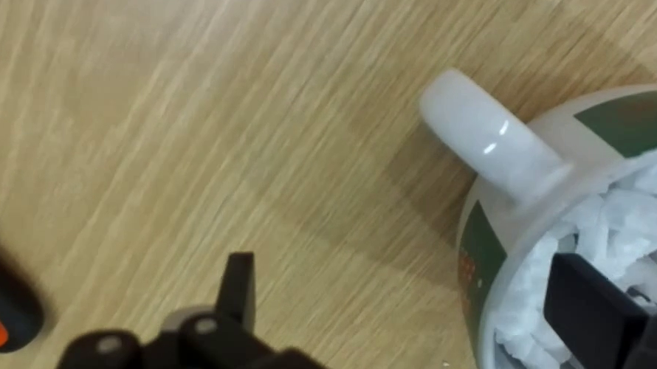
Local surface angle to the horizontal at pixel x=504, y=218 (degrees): 86
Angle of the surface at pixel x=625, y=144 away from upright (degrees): 4
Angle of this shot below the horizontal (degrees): 69
